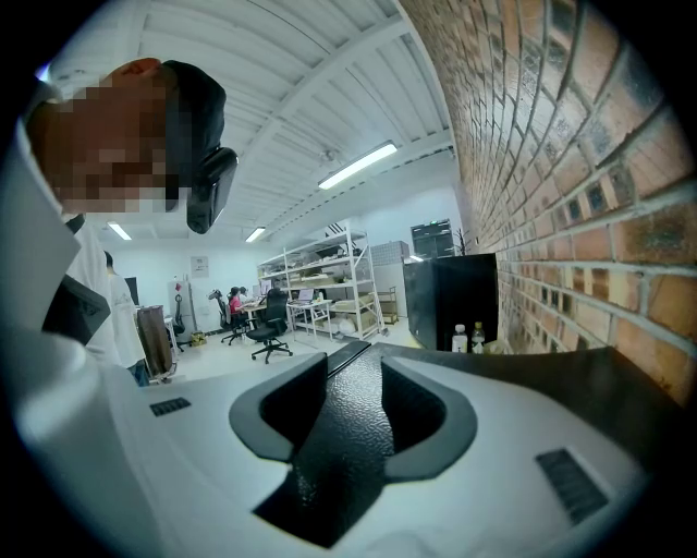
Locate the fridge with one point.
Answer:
(350,426)

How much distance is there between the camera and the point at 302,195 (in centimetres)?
324.3

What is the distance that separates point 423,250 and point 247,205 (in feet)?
13.207

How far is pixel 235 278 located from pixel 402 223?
4.604 meters

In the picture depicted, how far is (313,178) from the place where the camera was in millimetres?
2675

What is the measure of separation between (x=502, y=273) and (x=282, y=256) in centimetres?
389.6

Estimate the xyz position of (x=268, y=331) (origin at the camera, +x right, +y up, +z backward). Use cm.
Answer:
(-130.6, -92.6, -239.2)

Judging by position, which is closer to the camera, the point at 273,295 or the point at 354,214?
the point at 273,295

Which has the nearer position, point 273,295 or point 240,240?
point 273,295

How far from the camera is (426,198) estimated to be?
3.129m

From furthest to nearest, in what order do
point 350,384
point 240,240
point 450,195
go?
point 240,240 > point 450,195 > point 350,384

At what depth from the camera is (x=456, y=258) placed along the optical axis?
67.3 centimetres

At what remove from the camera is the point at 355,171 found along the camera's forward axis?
6.408ft

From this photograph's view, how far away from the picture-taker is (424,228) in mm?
3304

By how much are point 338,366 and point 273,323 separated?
2663 mm

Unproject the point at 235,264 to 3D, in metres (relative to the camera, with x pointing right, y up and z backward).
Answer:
(-3.227, 0.278, -4.089)

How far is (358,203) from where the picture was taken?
3176 millimetres

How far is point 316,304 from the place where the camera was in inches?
110.23
